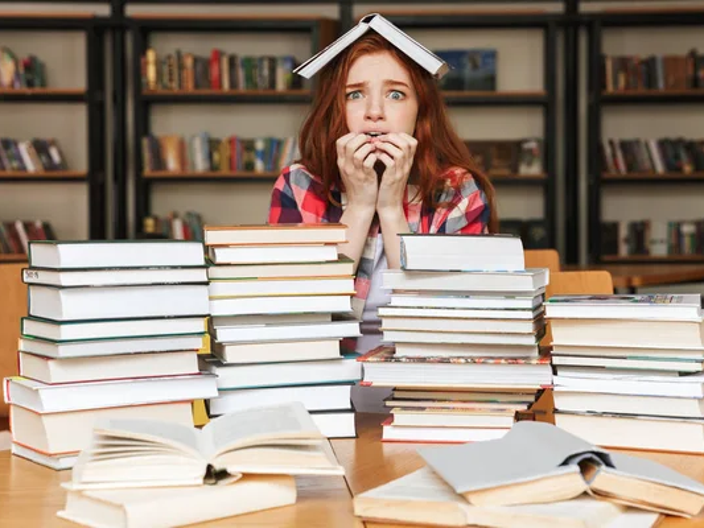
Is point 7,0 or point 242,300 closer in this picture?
point 242,300

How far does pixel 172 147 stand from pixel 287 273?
4.68 m

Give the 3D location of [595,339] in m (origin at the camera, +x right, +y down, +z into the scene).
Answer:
(0.30, 0.09, 1.24)

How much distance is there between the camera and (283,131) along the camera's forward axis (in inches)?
239

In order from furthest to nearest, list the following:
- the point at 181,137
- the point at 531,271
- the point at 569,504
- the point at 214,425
1. the point at 181,137
2. the point at 531,271
3. the point at 214,425
4. the point at 569,504

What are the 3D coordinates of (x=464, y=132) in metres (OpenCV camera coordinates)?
(0.67, -0.79, 6.08)

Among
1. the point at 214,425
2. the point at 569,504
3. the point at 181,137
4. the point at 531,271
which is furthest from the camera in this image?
the point at 181,137

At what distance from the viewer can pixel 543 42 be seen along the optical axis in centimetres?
607

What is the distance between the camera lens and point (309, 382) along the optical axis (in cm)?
130

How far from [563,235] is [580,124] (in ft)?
2.21

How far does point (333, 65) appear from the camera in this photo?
1845 mm

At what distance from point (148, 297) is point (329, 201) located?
0.70m

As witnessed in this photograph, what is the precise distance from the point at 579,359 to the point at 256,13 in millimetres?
5145

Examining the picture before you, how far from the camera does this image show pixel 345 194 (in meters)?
1.88

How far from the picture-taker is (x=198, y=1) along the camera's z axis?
6.11 metres

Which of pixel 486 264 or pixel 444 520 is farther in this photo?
pixel 486 264

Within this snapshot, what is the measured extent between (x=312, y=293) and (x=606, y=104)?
4.98m

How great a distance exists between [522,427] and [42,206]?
546 centimetres

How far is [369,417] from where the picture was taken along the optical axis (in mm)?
1447

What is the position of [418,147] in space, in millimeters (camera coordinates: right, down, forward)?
(124, -219, 1899)

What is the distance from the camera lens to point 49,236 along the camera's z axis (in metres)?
5.92

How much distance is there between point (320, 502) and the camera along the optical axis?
40.2 inches
